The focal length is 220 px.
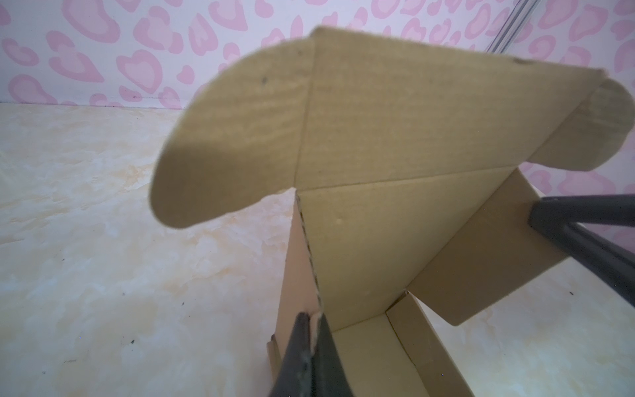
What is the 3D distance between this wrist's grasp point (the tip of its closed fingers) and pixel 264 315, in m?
0.18

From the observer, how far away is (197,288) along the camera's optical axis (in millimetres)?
251

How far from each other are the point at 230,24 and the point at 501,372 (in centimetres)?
65.7

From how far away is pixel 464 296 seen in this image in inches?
7.03

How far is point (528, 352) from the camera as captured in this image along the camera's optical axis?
282 mm

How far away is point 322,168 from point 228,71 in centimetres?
3.9

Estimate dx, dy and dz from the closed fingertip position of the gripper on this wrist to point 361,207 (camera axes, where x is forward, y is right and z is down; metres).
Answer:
(0.006, 0.024, -0.047)

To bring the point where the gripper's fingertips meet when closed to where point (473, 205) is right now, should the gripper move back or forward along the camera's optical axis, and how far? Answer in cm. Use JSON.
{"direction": "forward", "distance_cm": 5.1}

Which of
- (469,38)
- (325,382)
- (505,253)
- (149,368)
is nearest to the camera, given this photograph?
(325,382)

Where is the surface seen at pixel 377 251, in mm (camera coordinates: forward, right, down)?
(140, 43, 31)

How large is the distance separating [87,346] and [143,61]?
1.493 ft

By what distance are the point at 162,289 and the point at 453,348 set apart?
342 millimetres

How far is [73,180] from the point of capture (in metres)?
0.31

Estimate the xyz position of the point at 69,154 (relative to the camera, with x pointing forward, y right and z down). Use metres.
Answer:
(0.339, -0.366, -0.062)

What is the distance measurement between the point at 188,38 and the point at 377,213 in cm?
51.1

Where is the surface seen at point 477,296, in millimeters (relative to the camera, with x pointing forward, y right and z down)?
(170, 129, 70)

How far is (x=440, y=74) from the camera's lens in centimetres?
6.4

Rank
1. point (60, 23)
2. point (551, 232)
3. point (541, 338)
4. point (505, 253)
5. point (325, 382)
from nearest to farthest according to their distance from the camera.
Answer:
point (325, 382)
point (551, 232)
point (505, 253)
point (541, 338)
point (60, 23)

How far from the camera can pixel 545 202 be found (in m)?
0.12

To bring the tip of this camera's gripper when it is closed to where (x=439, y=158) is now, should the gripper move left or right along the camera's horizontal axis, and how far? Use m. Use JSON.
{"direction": "right", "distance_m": 0.056}

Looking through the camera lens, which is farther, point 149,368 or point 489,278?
point 149,368

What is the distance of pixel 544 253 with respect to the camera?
5.21 inches

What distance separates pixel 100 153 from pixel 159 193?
425 millimetres

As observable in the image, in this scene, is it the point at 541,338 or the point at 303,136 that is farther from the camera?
the point at 541,338

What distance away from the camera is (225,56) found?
467 millimetres

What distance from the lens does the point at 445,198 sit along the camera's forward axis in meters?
0.12

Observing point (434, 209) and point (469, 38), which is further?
point (469, 38)
